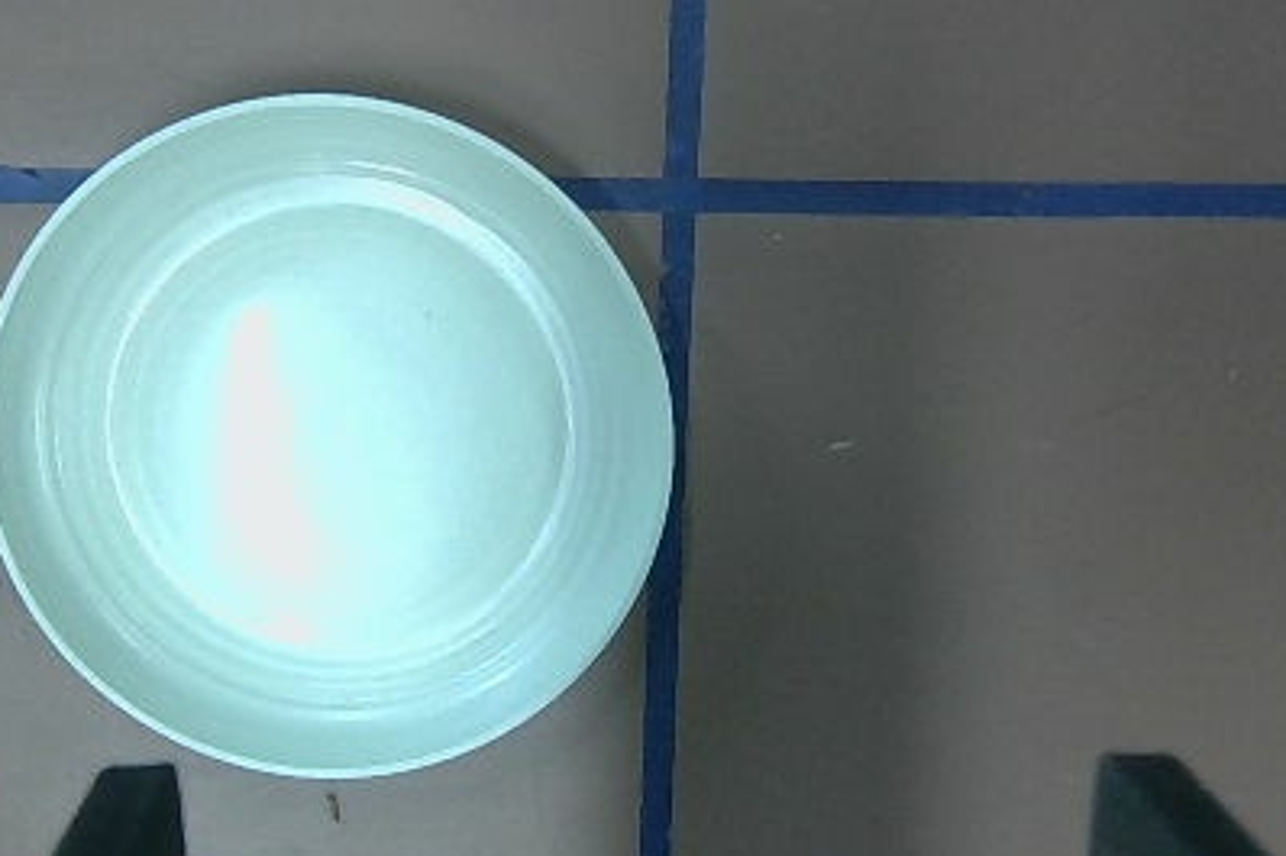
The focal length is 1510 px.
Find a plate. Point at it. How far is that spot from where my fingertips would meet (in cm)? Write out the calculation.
Where the fingertips would meet: pixel (634, 797), depth ≈ 15.9 cm
Plate: pixel (324, 411), depth ≈ 44.4 cm
Forward = object depth - fingertip depth = 44.4 - 15.9 = 28.5 cm
Right of the fingertips ≈ -7.1 cm
Down from the fingertips ≈ -4.4 cm
Total distance = √(forward² + right² + down²) = √(28.5² + (-7.1)² + (-4.4)²) = 29.7 cm
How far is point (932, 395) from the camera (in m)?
0.45
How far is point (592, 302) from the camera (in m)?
0.42
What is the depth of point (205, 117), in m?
0.41
